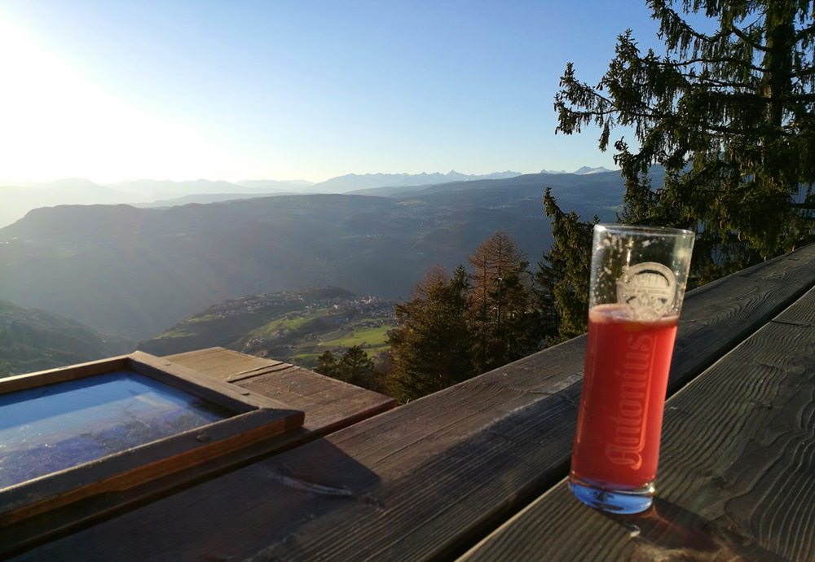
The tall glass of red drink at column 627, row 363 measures 5.1cm across.
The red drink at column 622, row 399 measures 4.9cm across.
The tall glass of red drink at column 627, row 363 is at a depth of 44.2cm.
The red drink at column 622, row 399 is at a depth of 44.6cm.
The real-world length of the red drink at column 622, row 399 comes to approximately 11.1cm.
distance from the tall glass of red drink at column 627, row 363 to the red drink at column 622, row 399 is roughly 2.3cm
